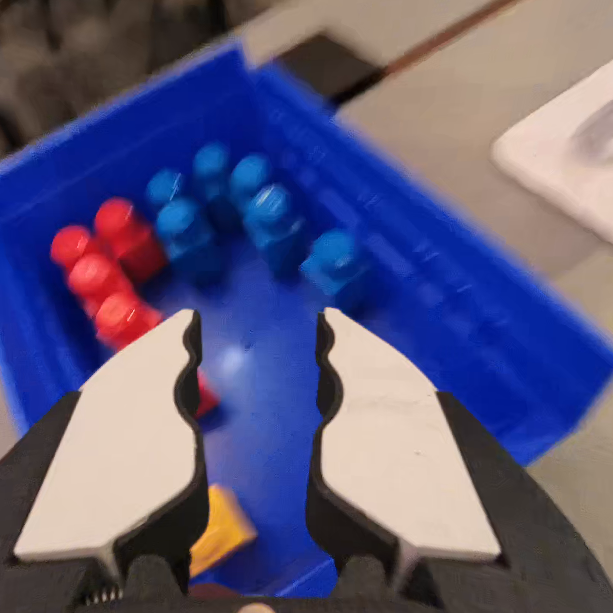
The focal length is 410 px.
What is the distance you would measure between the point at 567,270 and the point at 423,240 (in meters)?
0.141

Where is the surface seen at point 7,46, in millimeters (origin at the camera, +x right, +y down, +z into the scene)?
(-1530, -1311, 2060)

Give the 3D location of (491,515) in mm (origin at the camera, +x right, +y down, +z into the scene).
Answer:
(30, 34, 67)

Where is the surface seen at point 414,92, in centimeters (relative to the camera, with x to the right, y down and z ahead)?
(9.3, -18.8, 40.2)

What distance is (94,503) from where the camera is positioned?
0.061 meters

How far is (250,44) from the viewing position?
1.519ft

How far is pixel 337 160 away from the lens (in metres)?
0.248

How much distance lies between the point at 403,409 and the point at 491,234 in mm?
264

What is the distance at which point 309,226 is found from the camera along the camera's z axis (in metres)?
0.313

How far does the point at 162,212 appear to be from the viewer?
26.8cm

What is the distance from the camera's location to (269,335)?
284mm

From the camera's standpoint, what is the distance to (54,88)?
6.049ft

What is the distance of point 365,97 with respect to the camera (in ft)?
1.327

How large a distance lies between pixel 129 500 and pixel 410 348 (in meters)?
0.229

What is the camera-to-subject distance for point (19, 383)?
17.1cm

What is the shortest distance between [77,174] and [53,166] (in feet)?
0.048
